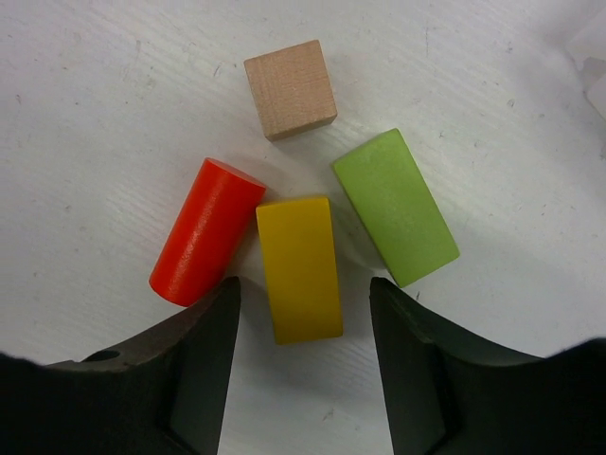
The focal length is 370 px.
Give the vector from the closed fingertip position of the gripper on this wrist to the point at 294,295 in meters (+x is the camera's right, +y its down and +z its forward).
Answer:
(-0.004, 0.003, -0.023)

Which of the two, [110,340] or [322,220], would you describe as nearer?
[322,220]

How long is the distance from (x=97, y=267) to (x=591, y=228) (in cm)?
19.9

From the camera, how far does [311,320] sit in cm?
12.9

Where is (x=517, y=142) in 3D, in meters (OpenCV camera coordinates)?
(0.080, -0.035, 0.142)

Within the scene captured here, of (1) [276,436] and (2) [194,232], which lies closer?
(2) [194,232]

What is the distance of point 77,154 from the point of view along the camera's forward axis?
0.455 feet

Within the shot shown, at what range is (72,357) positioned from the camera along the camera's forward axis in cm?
15.3

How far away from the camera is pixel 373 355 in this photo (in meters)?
0.157

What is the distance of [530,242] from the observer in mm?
150

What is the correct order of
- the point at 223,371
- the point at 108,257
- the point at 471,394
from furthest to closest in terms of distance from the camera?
1. the point at 108,257
2. the point at 223,371
3. the point at 471,394

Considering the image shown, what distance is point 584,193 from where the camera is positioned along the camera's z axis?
146 millimetres

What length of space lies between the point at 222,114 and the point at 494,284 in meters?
0.128

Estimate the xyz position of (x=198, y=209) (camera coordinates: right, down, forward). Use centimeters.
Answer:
(-3.7, -0.8, 12.3)

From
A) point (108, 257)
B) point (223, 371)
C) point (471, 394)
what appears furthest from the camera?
point (108, 257)

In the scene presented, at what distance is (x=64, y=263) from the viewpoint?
14.7cm

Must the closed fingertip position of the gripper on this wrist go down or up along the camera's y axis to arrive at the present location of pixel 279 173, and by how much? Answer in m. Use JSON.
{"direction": "up", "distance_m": 0.041}

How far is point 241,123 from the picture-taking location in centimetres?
13.9

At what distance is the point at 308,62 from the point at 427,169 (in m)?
0.061

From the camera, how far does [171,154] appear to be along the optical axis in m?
0.141

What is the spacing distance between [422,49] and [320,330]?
0.355 feet

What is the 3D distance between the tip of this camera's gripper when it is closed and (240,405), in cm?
6.3

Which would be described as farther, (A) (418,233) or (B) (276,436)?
(B) (276,436)

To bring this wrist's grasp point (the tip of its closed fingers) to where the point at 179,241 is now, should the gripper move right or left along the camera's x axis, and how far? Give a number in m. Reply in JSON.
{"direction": "left", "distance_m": 0.043}

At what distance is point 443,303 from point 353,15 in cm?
11.7

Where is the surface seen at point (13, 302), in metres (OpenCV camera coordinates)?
(-0.120, 0.028, 0.149)

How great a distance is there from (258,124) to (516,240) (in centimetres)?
11.2
